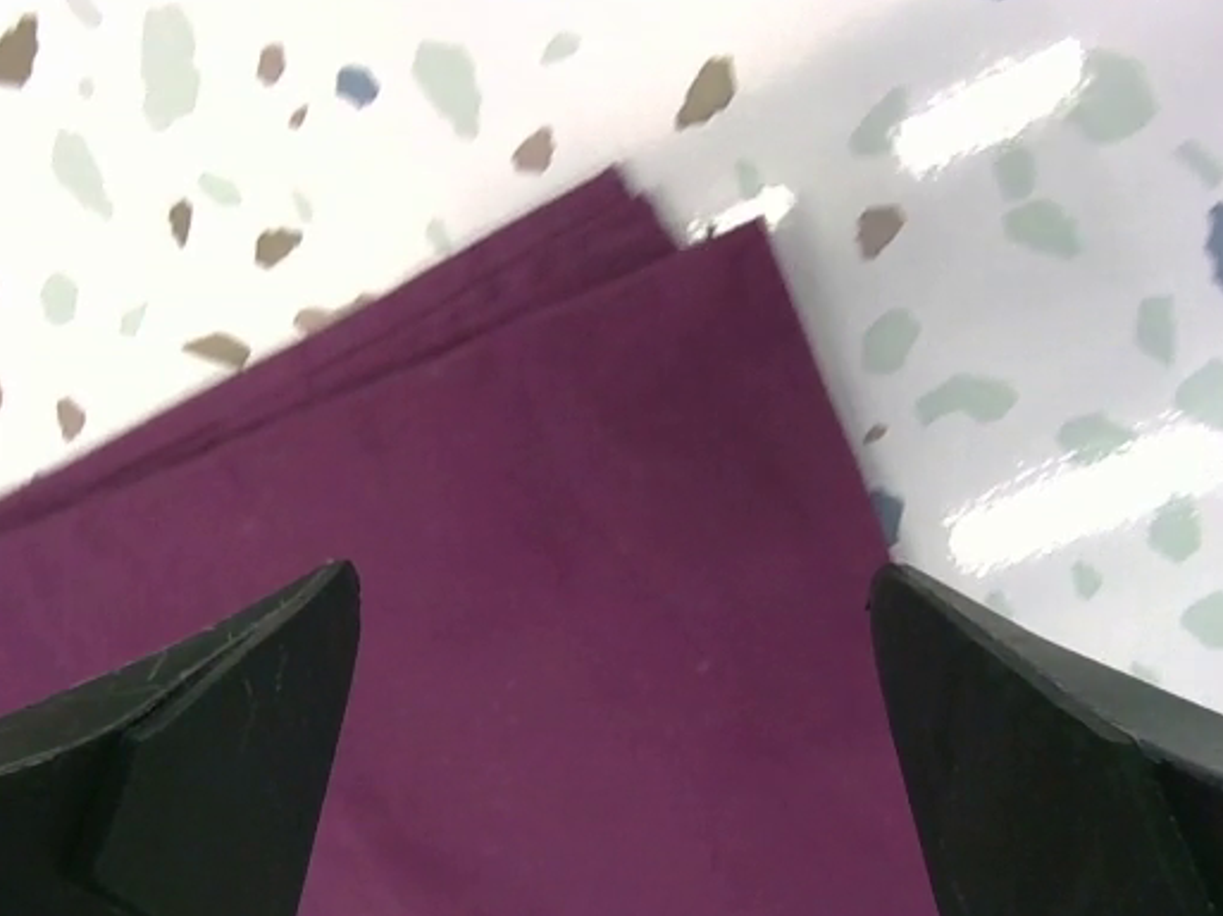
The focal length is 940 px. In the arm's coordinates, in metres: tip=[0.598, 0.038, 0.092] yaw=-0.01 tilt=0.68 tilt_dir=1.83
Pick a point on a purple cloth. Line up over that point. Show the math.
Purple cloth: at (616, 812)
Spot straight below the gripper: (680, 486)
Gap right in the picture ≈ -0.017 m
Gap up in the picture ≈ -0.090 m
Picture right, in the arm's axes = (cos(yaw), sin(yaw)) = (cos(-0.01), sin(-0.01)) = (1.000, -0.010)
Picture up, in the arm's axes = (-sin(yaw), cos(yaw)) = (0.010, 1.000)
Move = gap right × picture right + gap up × picture up = -0.017 × (1.000, -0.010) + (-0.090) × (0.010, 1.000) = (-0.018, -0.090) m
New position = tip + move = (0.598, 0.038) + (-0.018, -0.090) = (0.580, -0.052) m
Length of the move = √((-0.018)² + (-0.090)²) = 0.092 m
Lined up before moving (within 0.02 m)? 0.092 ≥ 0.02, so no
